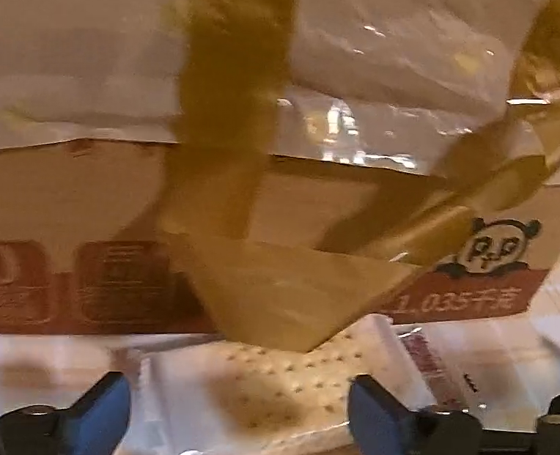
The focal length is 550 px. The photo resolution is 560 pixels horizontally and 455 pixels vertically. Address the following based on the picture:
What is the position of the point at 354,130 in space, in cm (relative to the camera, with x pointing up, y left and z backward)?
(3.0, -2.4, -17.0)

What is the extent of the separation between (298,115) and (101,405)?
0.100m

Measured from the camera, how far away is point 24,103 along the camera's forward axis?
14.1 centimetres

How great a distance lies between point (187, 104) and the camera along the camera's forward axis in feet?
0.507

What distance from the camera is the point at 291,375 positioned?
0.632 feet

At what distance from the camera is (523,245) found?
24.0 centimetres

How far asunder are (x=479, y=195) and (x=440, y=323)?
9.8 cm

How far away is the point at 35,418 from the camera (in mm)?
90

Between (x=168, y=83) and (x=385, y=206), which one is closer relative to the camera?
(x=168, y=83)

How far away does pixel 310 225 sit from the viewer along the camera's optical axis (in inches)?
7.46

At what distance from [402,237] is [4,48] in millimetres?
138

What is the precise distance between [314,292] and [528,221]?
5.15 inches

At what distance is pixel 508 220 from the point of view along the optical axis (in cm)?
22.5

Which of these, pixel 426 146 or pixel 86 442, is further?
pixel 426 146

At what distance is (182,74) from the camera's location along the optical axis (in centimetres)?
14.9

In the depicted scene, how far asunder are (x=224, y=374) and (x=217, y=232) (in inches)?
2.12

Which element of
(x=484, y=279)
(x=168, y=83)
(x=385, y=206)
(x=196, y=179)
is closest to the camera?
(x=168, y=83)

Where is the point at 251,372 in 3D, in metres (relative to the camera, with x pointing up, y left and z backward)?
(-0.052, 0.010, -0.192)

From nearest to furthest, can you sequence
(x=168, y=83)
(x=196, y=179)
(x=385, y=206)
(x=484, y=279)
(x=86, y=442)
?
(x=86, y=442)
(x=168, y=83)
(x=196, y=179)
(x=385, y=206)
(x=484, y=279)

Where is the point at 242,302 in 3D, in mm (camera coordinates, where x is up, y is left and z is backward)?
(-21, 10, -151)

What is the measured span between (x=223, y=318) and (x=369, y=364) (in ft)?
0.242

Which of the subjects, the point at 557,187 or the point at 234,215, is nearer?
the point at 234,215

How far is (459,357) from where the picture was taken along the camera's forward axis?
246 millimetres
